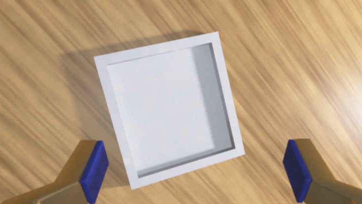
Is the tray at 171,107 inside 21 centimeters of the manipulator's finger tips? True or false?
True.
